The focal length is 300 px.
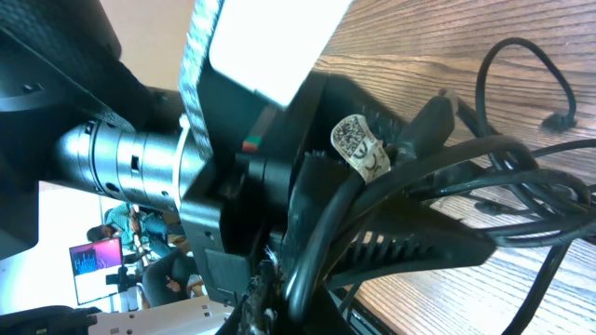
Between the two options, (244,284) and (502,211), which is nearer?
(244,284)

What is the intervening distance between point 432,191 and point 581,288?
23.5 cm

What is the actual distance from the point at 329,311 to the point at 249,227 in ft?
0.14

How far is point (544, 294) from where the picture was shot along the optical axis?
10.74 inches

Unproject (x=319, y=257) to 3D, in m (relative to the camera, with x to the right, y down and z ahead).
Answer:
(0.006, 0.023, 0.076)

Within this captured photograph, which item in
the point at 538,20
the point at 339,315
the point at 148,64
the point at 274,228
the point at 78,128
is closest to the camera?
the point at 339,315

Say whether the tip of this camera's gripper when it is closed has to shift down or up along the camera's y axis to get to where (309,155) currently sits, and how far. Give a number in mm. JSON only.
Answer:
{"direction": "up", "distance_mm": 38}

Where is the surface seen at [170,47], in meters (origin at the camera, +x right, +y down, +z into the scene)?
(-0.342, -0.324, 0.825)

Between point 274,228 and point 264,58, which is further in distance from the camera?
point 274,228

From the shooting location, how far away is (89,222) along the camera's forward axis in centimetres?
310.8

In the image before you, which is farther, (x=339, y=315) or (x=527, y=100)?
(x=527, y=100)

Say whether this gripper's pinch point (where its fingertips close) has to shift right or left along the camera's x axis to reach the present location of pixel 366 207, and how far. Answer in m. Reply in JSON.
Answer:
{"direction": "right", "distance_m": 0.021}

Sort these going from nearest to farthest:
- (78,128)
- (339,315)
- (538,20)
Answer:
(339,315) → (78,128) → (538,20)

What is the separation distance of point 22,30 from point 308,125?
8.9 centimetres

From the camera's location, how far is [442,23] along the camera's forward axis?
0.33 meters

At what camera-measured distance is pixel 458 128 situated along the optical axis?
322 millimetres

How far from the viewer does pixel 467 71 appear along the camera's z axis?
311 millimetres

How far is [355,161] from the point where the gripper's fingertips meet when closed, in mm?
41

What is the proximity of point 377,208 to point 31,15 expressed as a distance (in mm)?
115

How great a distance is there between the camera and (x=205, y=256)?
0.09 metres

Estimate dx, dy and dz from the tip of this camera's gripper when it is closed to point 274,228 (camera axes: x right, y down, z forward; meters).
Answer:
(-0.007, -0.014, 0.007)

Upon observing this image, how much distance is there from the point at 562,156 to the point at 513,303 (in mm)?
151

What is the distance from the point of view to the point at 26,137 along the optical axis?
0.12 meters

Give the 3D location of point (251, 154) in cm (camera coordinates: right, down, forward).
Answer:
(-1.4, -0.3, 9.6)

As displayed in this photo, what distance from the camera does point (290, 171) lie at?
0.303 feet

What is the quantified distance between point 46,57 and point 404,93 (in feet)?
1.17

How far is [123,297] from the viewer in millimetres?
2365
